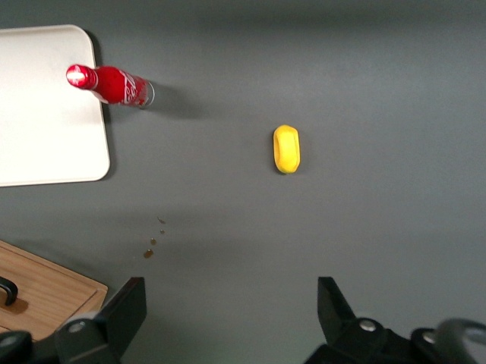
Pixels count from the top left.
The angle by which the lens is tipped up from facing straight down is 10°.
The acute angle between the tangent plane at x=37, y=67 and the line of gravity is 89°.
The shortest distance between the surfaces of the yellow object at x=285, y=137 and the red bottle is 0.212 metres.
